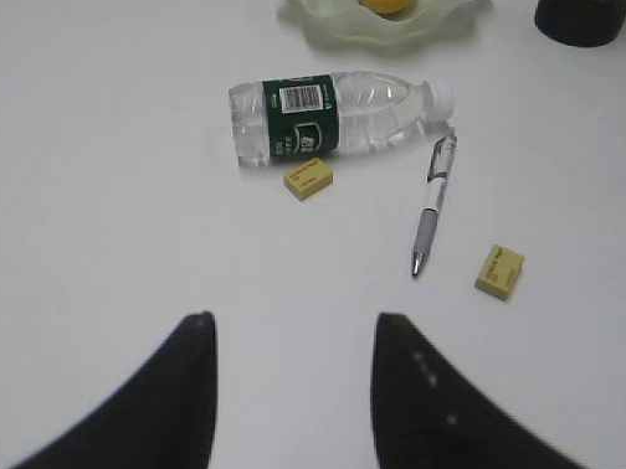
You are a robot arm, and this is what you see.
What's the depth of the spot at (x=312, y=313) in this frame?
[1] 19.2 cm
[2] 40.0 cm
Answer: [2] 40.0 cm
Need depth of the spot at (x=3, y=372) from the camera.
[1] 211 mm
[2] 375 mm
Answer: [2] 375 mm
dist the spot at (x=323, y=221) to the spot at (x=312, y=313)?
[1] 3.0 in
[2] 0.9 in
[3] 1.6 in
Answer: [1] 3.0 in
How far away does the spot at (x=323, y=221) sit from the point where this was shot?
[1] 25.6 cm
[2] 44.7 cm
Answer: [2] 44.7 cm
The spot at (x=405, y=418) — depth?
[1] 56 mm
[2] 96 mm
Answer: [2] 96 mm
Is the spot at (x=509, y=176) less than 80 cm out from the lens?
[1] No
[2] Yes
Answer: [2] Yes
